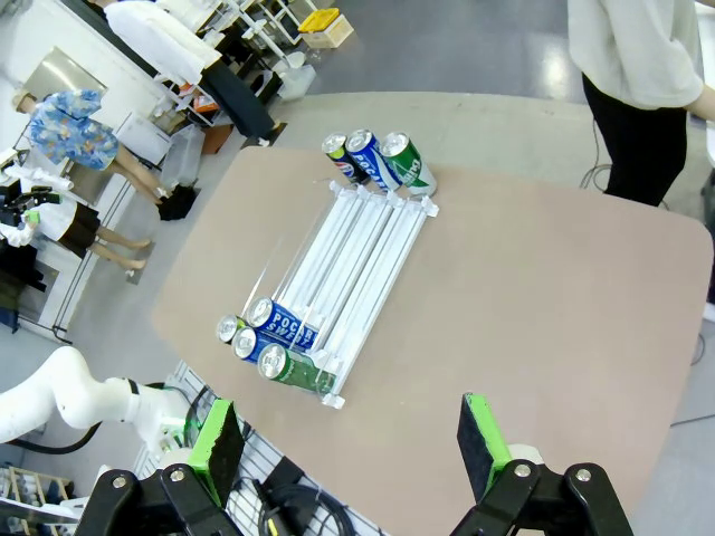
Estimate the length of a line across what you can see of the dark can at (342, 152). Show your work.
Actual size ≈ 12.0 cm
Opposite edges: (328, 136), (368, 181)
Size in the image = sqrt((368 - 328)^2 + (181 - 136)^2) = 60 px
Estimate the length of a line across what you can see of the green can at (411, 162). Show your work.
Actual size ≈ 4.8 cm
Opposite edges: (396, 173), (420, 157)
Size in the image = sqrt((420 - 396)^2 + (173 - 157)^2) = 29 px
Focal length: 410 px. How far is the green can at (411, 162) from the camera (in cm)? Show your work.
Distance = focal length * actual size / size in the image = 410 * 4.8 / 29 = 67.9 cm
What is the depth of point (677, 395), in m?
0.39
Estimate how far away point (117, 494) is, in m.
0.08
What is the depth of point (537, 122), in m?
1.68
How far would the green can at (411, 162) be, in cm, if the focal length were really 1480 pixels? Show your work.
Distance = focal length * actual size / size in the image = 1480 * 4.8 / 29 = 245.0 cm
